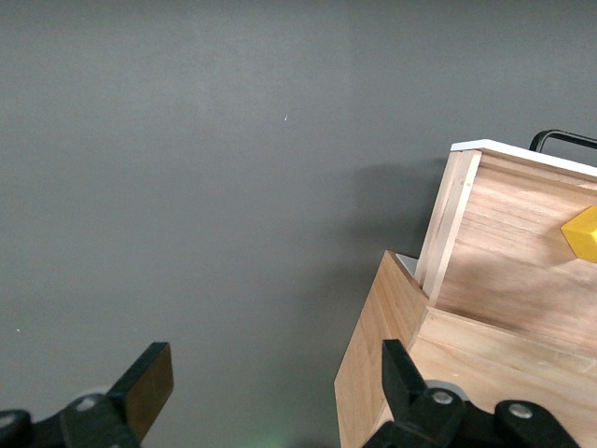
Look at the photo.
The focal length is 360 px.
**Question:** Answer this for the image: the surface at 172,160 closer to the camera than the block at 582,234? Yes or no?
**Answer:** No.

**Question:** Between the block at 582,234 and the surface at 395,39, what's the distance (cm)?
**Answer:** Roughly 34.2 centimeters in a straight line.

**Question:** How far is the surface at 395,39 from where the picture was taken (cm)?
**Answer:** It's 49.9 centimeters away.

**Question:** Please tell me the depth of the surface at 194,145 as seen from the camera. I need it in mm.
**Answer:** I'd estimate 540 millimeters.

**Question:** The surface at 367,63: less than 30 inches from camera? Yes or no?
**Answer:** Yes.

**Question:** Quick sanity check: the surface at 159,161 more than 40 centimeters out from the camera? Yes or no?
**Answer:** Yes.

